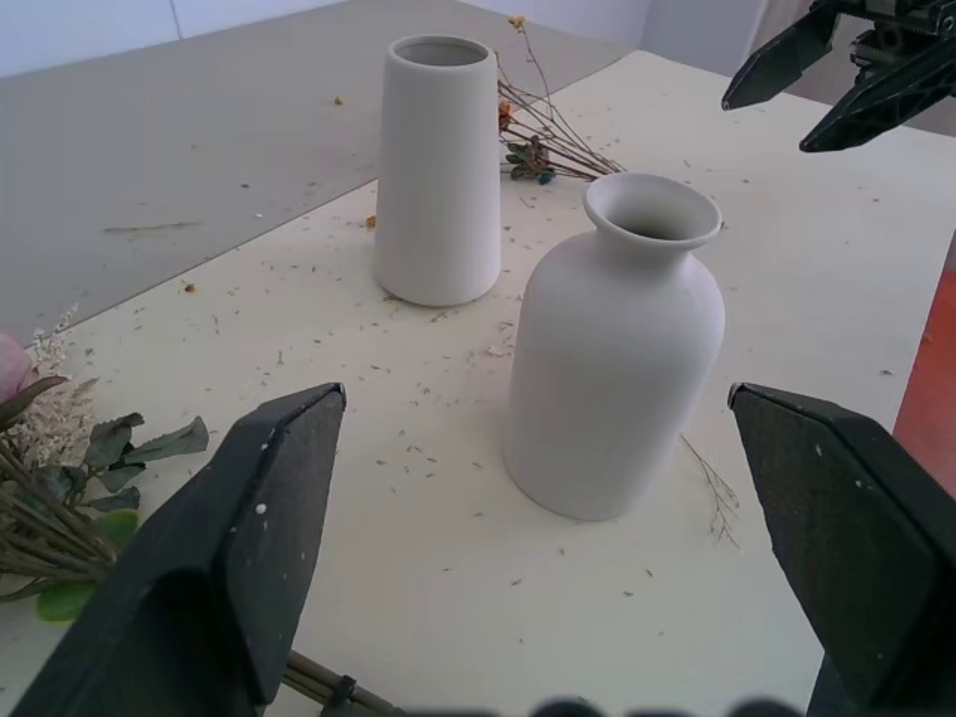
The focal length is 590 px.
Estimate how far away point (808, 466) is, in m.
0.081
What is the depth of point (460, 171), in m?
0.304
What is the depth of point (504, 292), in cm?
37.6
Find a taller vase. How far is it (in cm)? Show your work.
Position in the image: (439, 172)
Edge pixels: (438, 36), (438, 305)
Size in pixels = 305 − 36 = 269 px
Real size ≈ 14.2 cm
Distance from the camera = focal length × real size / size in pixels = 590 × 14.2 / 269 = 31.1 cm
